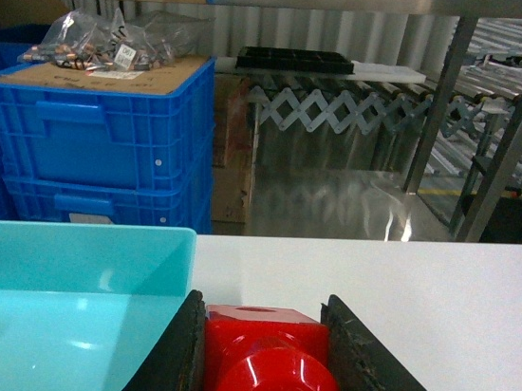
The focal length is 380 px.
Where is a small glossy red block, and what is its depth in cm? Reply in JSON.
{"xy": [270, 385], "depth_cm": 7.0}
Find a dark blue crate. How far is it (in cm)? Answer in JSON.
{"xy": [124, 140], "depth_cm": 59.7}
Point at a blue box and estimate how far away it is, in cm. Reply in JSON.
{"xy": [42, 200], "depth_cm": 67.1}
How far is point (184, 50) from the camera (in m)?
0.848
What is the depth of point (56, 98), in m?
0.575
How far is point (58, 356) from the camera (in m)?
0.406
